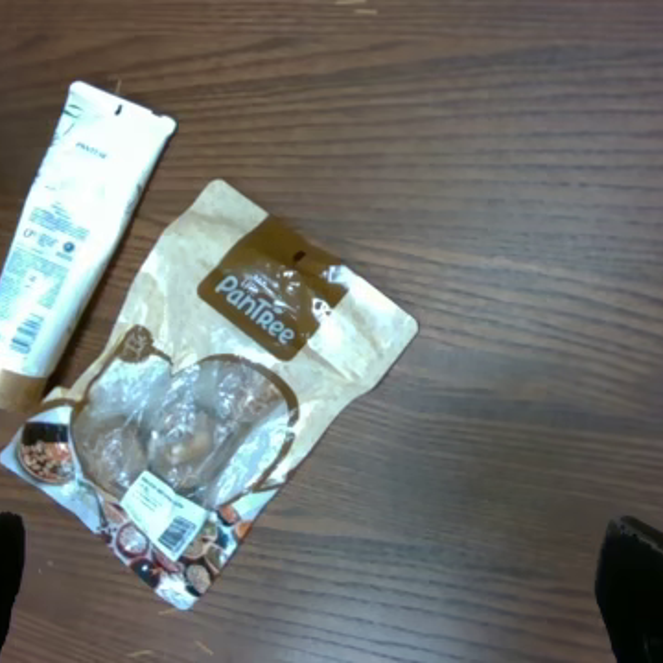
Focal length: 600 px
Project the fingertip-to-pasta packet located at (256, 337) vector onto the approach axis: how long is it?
approximately 0.240 metres

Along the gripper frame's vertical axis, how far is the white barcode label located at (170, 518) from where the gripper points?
0.186 metres down

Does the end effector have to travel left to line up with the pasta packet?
yes

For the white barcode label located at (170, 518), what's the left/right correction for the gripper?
0.084 metres left

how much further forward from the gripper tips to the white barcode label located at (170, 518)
approximately 0.211 metres

